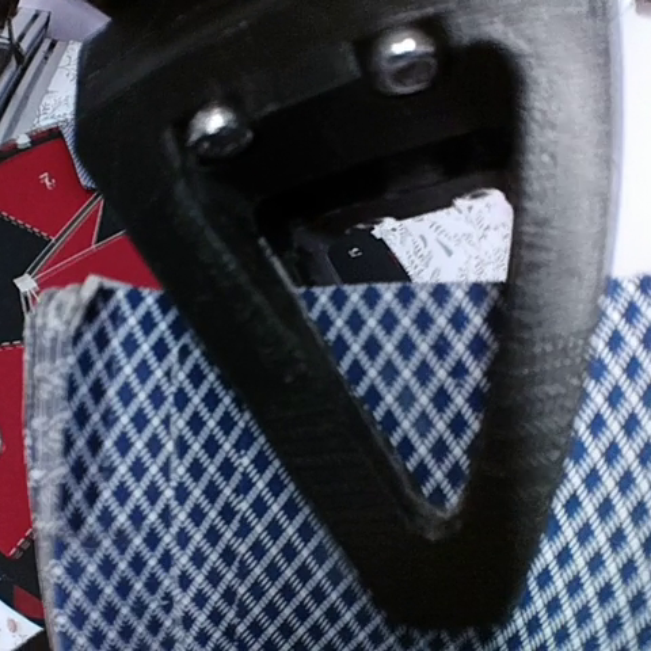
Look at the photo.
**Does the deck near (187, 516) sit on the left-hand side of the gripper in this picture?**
Yes.

